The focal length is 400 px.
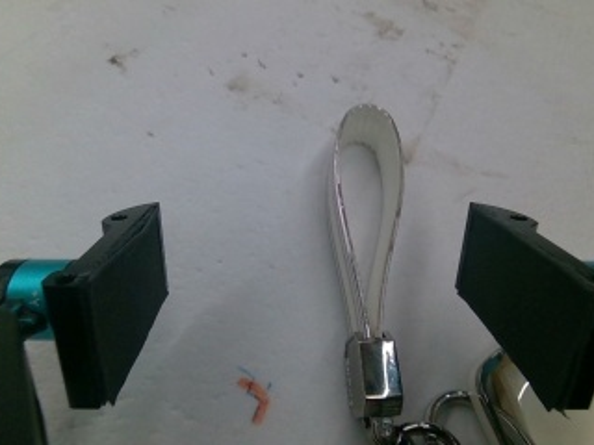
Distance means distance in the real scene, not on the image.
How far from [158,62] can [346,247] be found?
109 millimetres

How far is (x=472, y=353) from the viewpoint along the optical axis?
111 mm

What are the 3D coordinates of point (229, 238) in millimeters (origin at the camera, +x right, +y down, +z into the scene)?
(-21, 5, 121)

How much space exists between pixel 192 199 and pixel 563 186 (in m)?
0.128

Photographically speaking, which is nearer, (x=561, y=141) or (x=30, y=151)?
(x=30, y=151)

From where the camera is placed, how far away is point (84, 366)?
0.216 ft

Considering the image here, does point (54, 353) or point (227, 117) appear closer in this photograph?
point (54, 353)

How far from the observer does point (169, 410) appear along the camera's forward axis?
3.75 inches

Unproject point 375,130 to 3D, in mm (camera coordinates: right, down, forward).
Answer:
(28, -33, 147)

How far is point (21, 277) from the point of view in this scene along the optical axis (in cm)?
7.2

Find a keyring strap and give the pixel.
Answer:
(366, 232)

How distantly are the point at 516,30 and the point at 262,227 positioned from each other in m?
0.157

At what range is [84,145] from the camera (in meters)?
0.134

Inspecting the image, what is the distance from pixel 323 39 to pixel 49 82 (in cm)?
11.3

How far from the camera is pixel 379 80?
164mm

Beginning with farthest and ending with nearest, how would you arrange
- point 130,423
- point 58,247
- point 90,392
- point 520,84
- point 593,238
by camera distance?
1. point 520,84
2. point 593,238
3. point 58,247
4. point 130,423
5. point 90,392

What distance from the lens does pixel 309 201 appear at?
0.131 metres

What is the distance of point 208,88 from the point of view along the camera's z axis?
0.153 meters
